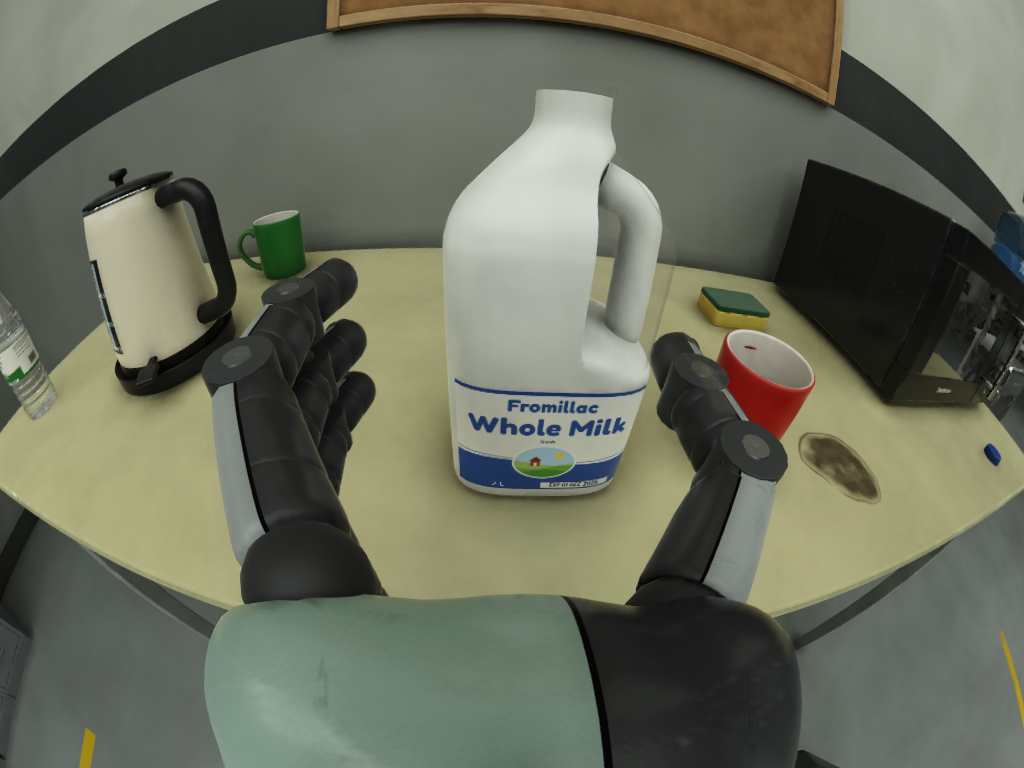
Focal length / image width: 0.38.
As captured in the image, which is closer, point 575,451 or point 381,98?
point 575,451

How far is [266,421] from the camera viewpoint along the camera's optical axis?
0.179 ft

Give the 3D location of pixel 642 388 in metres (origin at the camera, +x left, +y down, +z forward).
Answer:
(-0.072, 0.002, 0.208)

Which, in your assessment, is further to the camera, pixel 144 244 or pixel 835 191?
pixel 835 191

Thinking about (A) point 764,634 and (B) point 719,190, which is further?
(B) point 719,190

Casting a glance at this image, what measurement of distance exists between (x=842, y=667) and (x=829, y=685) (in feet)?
0.305

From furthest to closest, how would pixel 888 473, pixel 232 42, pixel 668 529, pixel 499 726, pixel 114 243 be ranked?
pixel 232 42 → pixel 888 473 → pixel 114 243 → pixel 668 529 → pixel 499 726

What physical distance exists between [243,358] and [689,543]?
9.6cm

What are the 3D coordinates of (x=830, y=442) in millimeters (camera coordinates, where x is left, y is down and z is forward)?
(-331, 61, 310)

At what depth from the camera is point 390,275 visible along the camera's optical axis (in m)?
0.541

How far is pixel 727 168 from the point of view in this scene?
0.555 metres

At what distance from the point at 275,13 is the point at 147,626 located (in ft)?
5.456

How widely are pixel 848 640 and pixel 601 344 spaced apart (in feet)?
5.126

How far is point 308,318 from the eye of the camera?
91 mm

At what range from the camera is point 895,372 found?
344 mm

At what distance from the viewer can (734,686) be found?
28mm

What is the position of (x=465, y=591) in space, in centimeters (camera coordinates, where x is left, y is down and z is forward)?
(2.7, 12.0, 20.4)

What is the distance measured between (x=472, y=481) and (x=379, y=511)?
0.067 metres

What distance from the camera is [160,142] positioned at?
0.455 m

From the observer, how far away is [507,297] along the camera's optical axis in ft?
0.545

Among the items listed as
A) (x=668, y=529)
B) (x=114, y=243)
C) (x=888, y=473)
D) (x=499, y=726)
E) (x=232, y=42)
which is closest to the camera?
(x=499, y=726)

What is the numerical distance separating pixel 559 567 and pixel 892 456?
1.359 ft

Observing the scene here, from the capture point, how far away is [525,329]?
0.577 feet
